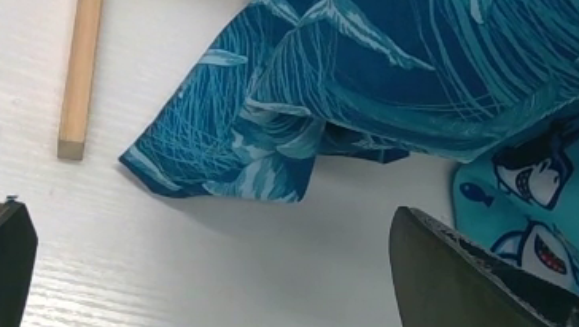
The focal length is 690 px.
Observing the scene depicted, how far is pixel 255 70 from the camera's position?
283 millimetres

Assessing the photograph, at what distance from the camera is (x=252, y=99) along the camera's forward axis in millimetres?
222

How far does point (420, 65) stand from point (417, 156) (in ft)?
0.762

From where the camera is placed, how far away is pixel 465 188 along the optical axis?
38.3cm

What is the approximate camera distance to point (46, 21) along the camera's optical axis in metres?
0.347

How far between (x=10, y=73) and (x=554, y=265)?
27.7cm

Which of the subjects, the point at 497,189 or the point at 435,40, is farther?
the point at 497,189

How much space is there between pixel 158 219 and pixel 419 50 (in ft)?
0.654

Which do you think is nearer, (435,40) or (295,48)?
(435,40)

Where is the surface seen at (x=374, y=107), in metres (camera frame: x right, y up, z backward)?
(0.022, 0.015, -0.183)

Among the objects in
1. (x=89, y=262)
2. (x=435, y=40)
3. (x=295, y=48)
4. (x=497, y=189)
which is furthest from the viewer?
(x=497, y=189)

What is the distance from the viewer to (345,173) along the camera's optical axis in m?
0.376

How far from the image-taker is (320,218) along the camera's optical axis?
0.362 metres

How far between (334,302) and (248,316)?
0.046 m

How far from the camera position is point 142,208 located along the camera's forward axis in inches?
13.01

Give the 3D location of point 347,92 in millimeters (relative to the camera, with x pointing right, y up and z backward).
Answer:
(15, 19, -186)

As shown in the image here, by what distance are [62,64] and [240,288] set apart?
5.67 inches

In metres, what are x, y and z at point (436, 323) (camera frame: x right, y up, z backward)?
(0.024, -0.026, -0.116)

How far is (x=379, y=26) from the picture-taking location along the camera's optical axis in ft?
0.558

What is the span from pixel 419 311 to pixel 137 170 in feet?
0.735

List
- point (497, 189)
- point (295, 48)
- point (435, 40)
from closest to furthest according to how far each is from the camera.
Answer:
point (435, 40) < point (295, 48) < point (497, 189)

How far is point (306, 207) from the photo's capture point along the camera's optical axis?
361mm

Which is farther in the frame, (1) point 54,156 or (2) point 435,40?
(1) point 54,156
